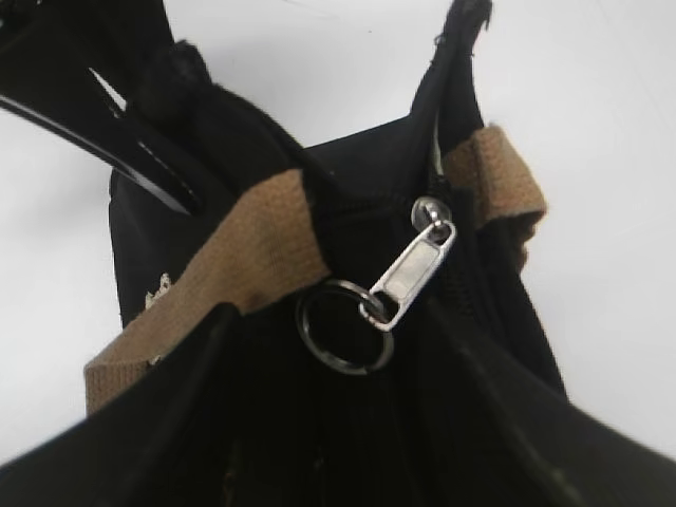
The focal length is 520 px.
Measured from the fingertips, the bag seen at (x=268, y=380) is 1.8 centimetres away.
